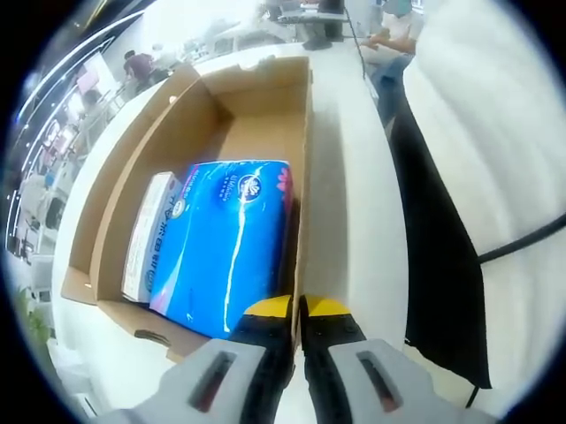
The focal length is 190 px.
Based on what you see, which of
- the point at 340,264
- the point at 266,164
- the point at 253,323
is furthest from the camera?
the point at 340,264

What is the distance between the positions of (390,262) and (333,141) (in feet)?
0.51

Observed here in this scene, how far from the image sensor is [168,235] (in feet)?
0.40

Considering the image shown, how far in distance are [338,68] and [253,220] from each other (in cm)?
40.7

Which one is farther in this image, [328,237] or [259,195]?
[328,237]

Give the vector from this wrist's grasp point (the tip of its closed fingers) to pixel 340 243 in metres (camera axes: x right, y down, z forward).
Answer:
(0.046, -0.025, 0.042)

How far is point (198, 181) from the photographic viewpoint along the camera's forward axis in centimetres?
13.4

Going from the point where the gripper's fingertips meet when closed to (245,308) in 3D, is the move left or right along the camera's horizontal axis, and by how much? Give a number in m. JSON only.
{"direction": "left", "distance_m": 0.025}

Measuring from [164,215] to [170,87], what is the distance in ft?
0.66

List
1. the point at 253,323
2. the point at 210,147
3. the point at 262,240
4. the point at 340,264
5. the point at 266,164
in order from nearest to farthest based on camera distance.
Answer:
the point at 253,323
the point at 262,240
the point at 266,164
the point at 340,264
the point at 210,147

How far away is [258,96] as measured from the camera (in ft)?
0.72

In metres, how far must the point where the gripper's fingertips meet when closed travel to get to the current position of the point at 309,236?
0.06

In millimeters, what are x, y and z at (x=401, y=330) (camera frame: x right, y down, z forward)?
(99, 105, 125)

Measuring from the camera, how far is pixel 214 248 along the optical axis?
0.11 meters

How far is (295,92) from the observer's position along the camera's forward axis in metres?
0.21

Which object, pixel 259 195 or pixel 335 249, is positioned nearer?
pixel 259 195

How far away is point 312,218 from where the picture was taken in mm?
180

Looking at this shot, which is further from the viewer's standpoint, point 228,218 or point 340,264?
point 340,264

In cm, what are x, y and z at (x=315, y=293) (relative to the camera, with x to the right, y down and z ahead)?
(1.9, 6.8, 15.1)

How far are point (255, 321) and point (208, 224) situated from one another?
0.239ft

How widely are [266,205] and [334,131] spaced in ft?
0.54

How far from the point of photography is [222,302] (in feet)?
0.32

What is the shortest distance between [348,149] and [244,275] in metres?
0.18

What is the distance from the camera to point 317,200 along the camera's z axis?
18.6cm

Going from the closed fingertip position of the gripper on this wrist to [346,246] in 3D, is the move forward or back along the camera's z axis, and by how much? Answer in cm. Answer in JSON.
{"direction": "forward", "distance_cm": 4.0}

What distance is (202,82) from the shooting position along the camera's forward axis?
0.19 meters

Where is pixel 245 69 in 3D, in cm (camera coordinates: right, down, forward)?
(-6.0, -18.5, 17.8)
